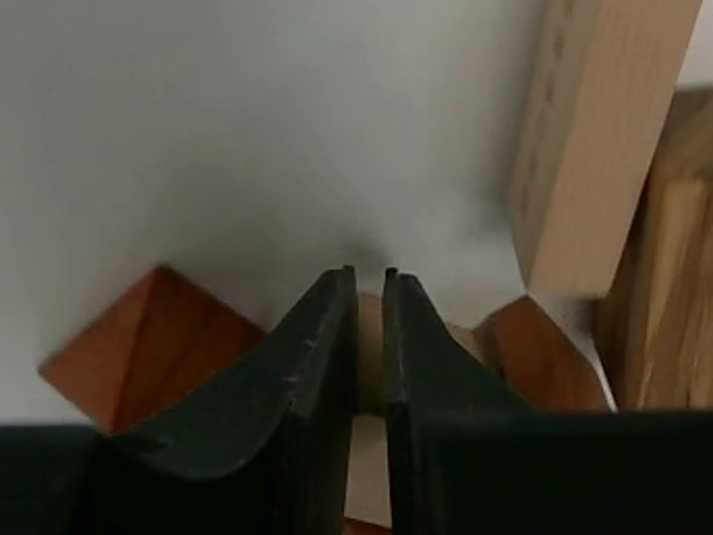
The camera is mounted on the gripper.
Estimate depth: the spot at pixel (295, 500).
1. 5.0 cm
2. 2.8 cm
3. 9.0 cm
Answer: 3
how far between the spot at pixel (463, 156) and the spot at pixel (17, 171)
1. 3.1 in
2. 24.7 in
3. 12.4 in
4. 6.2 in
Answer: 1
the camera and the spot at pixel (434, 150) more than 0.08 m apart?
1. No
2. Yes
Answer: 2
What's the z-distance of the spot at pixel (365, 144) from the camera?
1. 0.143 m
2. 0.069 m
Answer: 1
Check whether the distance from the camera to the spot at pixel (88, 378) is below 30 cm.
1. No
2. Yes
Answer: 2
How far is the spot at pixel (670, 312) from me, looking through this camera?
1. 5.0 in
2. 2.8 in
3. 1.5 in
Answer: 1
